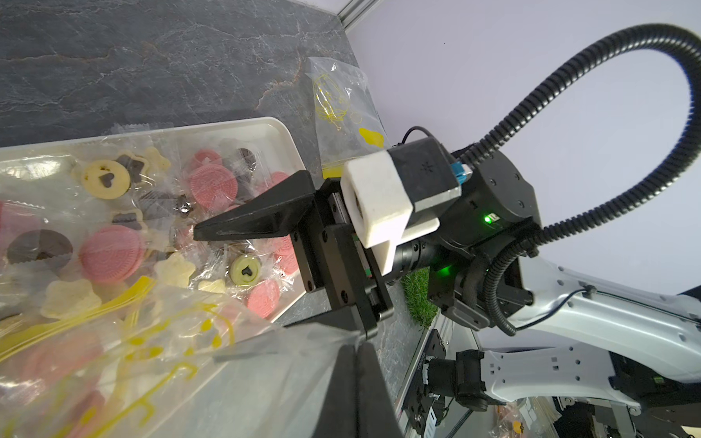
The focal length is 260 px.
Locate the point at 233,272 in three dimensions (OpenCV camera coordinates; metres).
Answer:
(-0.114, 0.048, 0.260)

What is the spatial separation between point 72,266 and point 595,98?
31.72 inches

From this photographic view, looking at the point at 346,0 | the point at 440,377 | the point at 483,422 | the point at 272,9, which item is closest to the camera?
the point at 272,9

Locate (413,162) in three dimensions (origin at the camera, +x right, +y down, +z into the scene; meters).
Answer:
(0.029, -0.024, 0.120)

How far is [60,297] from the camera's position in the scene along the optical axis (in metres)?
0.193

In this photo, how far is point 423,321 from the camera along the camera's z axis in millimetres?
575

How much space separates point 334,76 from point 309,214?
37.8 cm

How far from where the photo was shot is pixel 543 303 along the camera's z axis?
215 millimetres

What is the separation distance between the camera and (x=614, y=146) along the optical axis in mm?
529

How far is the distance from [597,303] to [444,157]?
0.700 ft

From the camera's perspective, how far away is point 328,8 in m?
0.614

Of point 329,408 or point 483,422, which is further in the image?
point 483,422

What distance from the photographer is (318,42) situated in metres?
0.541

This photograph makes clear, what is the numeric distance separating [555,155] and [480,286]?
0.558 metres

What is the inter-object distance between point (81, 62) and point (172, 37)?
0.103 m

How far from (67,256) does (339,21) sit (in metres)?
0.664

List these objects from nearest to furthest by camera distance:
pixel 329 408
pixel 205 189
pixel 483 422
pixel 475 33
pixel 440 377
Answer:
pixel 329 408
pixel 205 189
pixel 440 377
pixel 475 33
pixel 483 422

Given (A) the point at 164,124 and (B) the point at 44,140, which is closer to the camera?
(B) the point at 44,140

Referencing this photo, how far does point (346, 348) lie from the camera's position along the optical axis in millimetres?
92

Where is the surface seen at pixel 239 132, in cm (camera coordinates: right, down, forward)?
(-14.6, -10.7, 34.3)

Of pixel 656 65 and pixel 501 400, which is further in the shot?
pixel 656 65

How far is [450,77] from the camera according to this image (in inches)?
24.47

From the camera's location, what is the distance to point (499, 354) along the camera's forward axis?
0.438 metres
